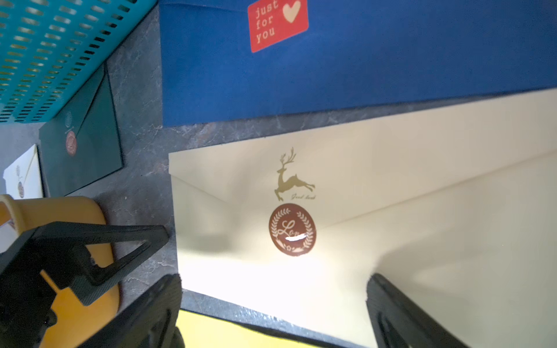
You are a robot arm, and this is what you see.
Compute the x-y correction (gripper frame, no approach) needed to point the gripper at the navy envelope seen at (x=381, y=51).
right 5.0 cm, then up 9.5 cm
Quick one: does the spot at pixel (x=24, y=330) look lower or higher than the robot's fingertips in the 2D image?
lower
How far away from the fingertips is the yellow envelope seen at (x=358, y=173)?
approximately 6.7 cm
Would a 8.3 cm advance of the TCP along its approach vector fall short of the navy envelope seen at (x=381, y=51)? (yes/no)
no
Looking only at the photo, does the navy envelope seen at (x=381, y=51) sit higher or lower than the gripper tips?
higher
